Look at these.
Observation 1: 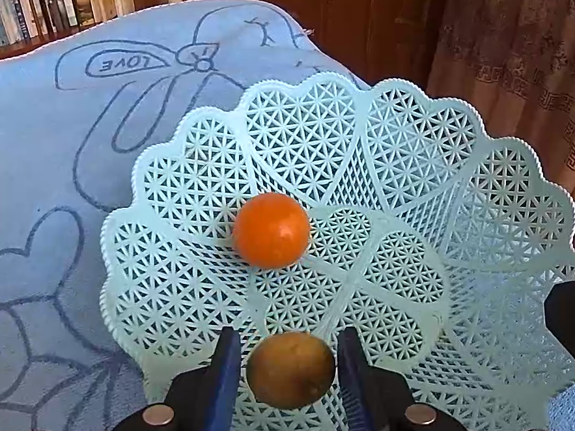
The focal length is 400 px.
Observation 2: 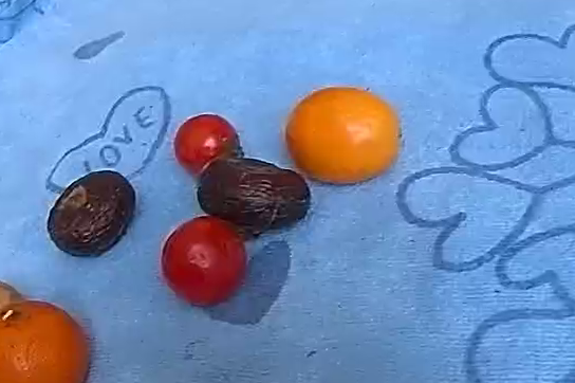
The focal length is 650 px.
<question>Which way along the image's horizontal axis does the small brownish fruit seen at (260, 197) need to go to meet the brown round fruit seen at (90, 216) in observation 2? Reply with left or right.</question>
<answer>left</answer>
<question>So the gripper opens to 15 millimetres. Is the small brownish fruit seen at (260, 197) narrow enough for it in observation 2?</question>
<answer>no</answer>
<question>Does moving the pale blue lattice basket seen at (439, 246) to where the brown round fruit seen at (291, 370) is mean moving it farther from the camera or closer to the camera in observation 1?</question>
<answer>closer</answer>
